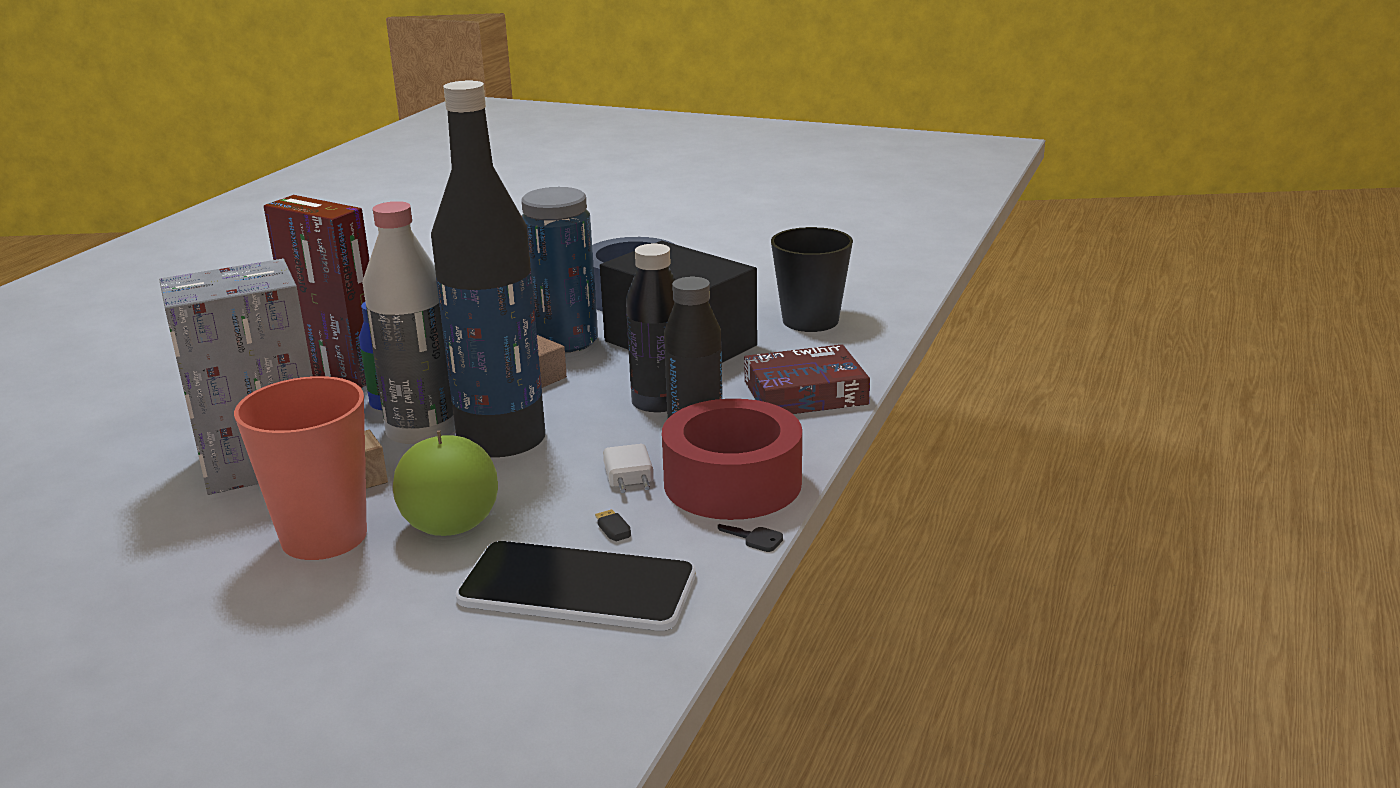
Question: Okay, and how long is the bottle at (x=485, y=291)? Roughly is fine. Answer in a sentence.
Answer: It's 12 in long.

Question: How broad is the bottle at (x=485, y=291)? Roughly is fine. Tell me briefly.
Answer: About 3 in.

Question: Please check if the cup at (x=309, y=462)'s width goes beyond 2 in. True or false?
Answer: True

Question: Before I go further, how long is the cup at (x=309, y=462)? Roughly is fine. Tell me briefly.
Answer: 5 in end to end.

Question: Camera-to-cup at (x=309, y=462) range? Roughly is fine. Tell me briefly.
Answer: Around 35 in.

